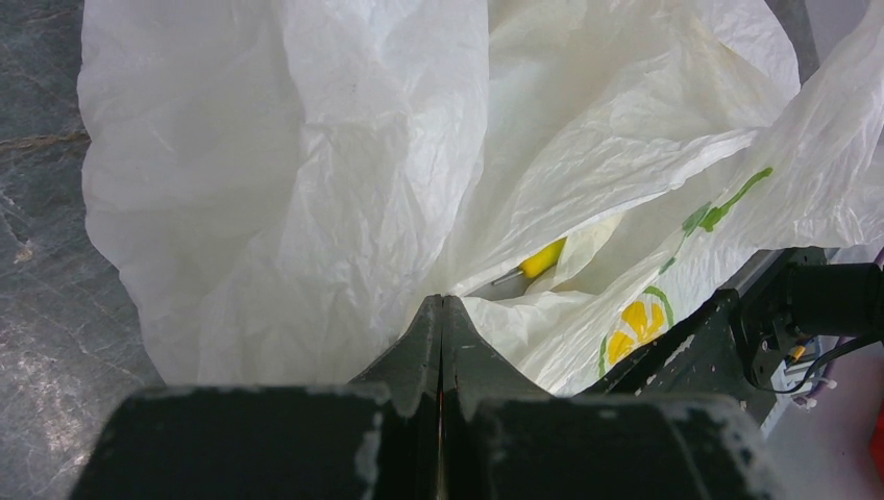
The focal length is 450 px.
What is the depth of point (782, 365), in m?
0.39
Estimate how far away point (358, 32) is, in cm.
13.1
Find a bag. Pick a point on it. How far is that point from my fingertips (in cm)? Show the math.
Where the fingertips would meet: at (443, 307), depth ≈ 14.9 cm
Bag: at (351, 150), depth ≈ 13.3 cm
Forward = object depth − fingertip depth = 13.3 − 14.9 = -1.6 cm
Right of the fingertips ≈ -2.7 cm
Down from the fingertips ≈ -4.8 cm
Total distance = √(forward² + right² + down²) = √((-1.6)² + (-2.7)² + (-4.8)²) = 5.7 cm
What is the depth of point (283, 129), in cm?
14.7
